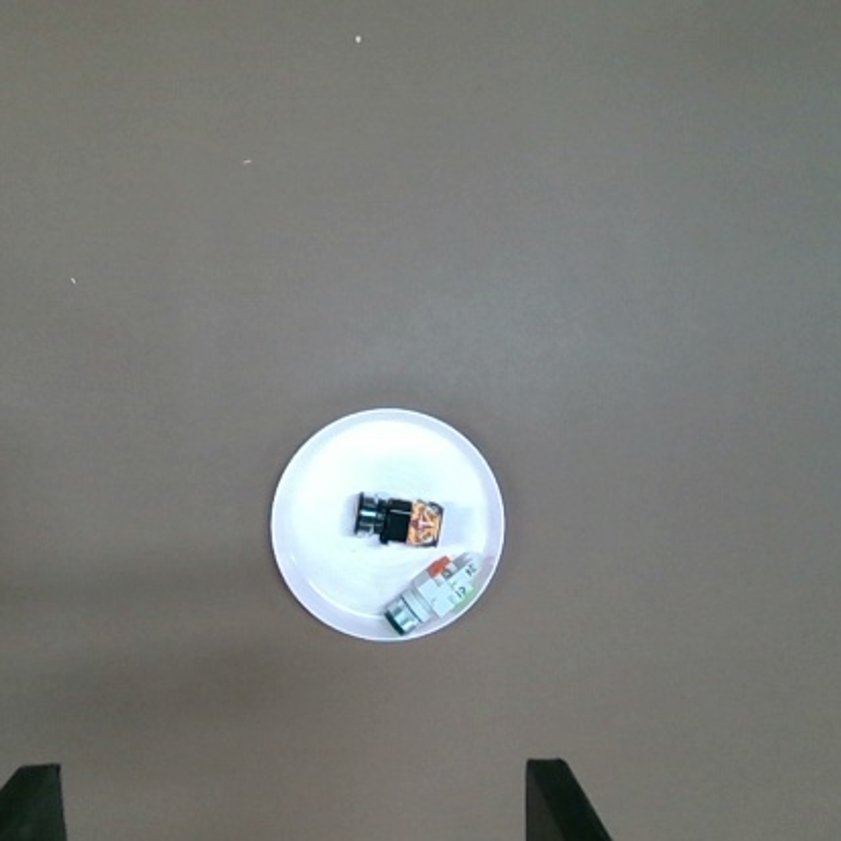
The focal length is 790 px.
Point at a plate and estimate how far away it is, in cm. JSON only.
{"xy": [378, 451], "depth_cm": 63.1}
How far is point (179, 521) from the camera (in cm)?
63.9
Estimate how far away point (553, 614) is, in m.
0.646
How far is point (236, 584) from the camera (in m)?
0.643
